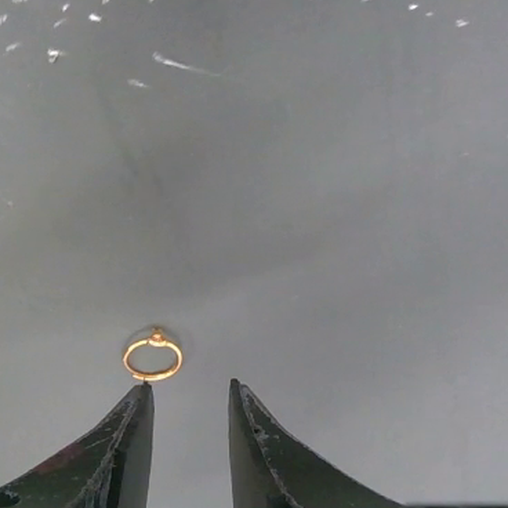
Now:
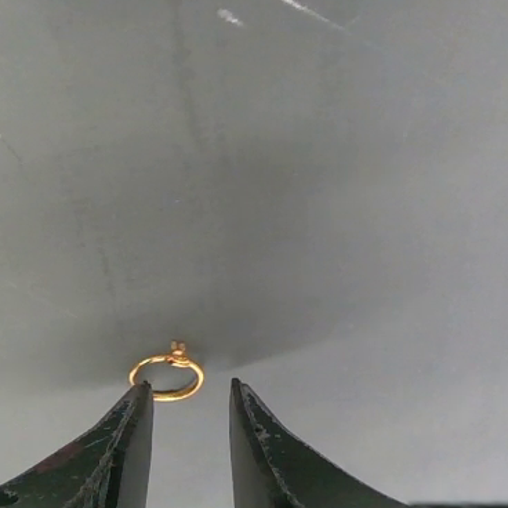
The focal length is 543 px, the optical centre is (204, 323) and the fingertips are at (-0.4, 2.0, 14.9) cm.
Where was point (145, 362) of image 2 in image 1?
[133, 347]
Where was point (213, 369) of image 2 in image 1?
[190, 350]
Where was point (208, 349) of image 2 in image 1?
[183, 333]
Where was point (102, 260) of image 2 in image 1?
[84, 268]
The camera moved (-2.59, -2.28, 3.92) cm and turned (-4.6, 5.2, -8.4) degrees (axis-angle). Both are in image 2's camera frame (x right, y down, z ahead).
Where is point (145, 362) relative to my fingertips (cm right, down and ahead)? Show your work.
Same point in image 1: (133, 347)
Lens distortion: small
Without the rotation = (133, 347) rotated by (4.6, -5.2, 8.4) degrees = (83, 289)
Shift in y = 289 - 362 = -73 px
Pixels from centre = 289 - 323 = -34 px
Depth = (focal length · move down - pixels from centre · move ahead) / shift = (543 · (-2.28) - (-34) · 3.92) / (-73) = (-1238.04 - (-133.28)) / (-73) = -1104.76 / (-73) = 15.1 cm
Right of the camera = (x - centre x) · depth / focal length = (145 - 204) · 15.1 / 543 = -1.6 cm
Down from the camera = (y - centre y) · depth / focal length = (362 - 323) · 15.1 / 543 = 1.1 cm
Offset = (right, down, depth) - fingertips = (-1.6, 1.1, 15.1) - (-0.4, 2.0, 14.9) = (-1.2, -0.9, 0.2) cm
Would closing now pinch that exact spot? maybe
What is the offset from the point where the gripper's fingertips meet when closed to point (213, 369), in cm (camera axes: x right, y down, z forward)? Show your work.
Same point in image 1: (190, 350)
Lens distortion: small
Without the rotation = (190, 350) rotated by (4.6, -5.2, 8.4) degrees = (140, 301)
Shift in x = 140 - 213 = -73 px
Pixels from centre = 140 - 204 = -64 px
Depth = (focal length · move right - pixels from centre · move ahead) / shift = (543 · (-2.59) - (-64) · 3.92) / (-73) = (-1406.37 - (-250.88)) / (-73) = -1155.49 / (-73) = 15.8 cm
Right of the camera = (x - centre x) · depth / focal length = (213 - 204) · 15.8 / 543 = 0.3 cm
Down from the camera = (y - centre y) · depth / focal length = (369 - 323) · 15.8 / 543 = 1.3 cm
Offset = (right, down, depth) - fingertips = (0.3, 1.3, 15.8) - (-0.4, 2.0, 14.9) = (0.7, -0.7, 0.9) cm
Would closing now pinch that exact spot? maybe
